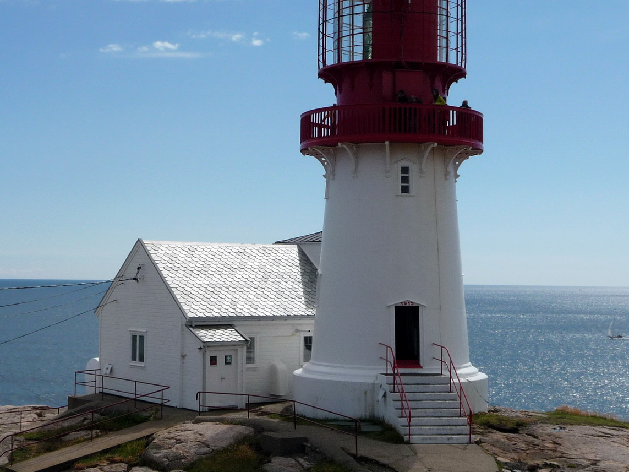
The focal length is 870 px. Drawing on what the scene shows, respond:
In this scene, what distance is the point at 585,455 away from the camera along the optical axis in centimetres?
2148

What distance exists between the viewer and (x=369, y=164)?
24655mm

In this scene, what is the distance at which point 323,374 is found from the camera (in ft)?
81.7

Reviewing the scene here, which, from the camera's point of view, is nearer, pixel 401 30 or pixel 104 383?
pixel 401 30

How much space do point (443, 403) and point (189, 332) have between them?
839 cm

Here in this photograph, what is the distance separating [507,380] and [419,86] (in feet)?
179

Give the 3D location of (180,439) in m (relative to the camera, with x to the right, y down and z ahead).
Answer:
(-3.41, 5.17, 22.20)

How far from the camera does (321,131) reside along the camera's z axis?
982 inches

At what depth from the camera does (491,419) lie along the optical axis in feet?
80.2

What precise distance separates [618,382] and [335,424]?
60.8 metres

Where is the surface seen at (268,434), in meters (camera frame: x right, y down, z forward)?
(-1.17, 4.96, 21.98)

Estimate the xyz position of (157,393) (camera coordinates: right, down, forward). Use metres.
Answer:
(-5.13, 5.14, 28.44)

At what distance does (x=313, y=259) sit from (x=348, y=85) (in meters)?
10.7

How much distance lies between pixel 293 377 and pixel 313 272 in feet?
26.4

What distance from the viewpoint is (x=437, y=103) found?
24.4 meters

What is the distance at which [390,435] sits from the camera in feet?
74.0

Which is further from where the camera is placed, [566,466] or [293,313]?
[293,313]

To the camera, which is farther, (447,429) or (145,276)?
(145,276)

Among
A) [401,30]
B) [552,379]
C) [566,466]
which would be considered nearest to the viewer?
[566,466]

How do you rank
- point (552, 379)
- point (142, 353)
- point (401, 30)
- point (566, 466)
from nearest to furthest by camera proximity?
point (566, 466) → point (401, 30) → point (142, 353) → point (552, 379)

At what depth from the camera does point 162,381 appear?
2837 centimetres

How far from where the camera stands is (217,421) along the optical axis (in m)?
24.0

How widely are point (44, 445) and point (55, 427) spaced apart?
2.17 metres
